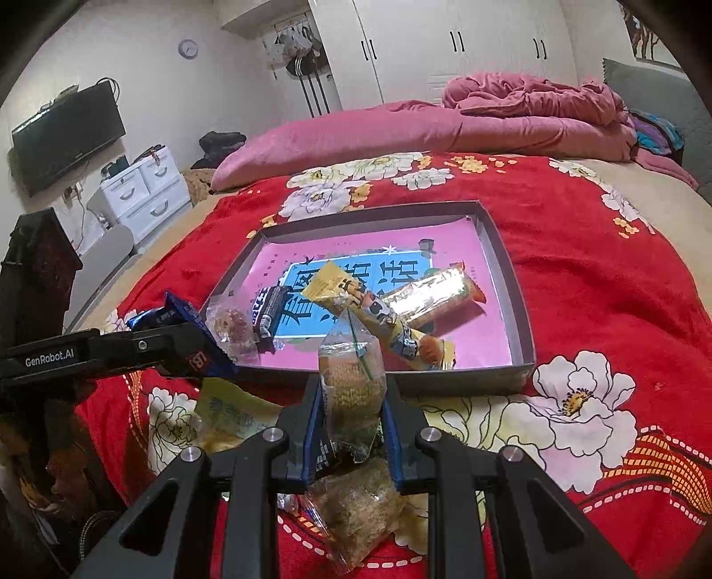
(1) Is it the spot at column 141, row 308 or the spot at column 260, row 315 that's farther from the camera? Answer in a sentence.
Solution: The more distant is the spot at column 141, row 308.
(2) Which one is more distant from the lens: the spot at column 308, row 249 or the spot at column 377, row 535? Answer in a sentence.
Solution: The spot at column 308, row 249 is the farther one.
(3) Distance of the spot at column 543, row 445 from the lens? Tell me briefly.
Solution: 12.2cm.
(4) The spot at column 311, row 467 is how far from the camera? Answer in a sentence.
Solution: It's roughly 7.2cm from the lens.
(5) Could you tell me how far apart the spot at column 260, row 315 and the spot at column 543, row 445 really are? Tell me briefly.
Solution: Around 25.5cm.
(6) Using depth, how far is the spot at column 311, row 467 from the spot at column 308, row 249? Tell me briefly.
Solution: roughly 30.8cm
(7) Estimate the distance between the camera and the spot at column 334, row 201. Tell me briefly.
Solution: 42.5cm or so.
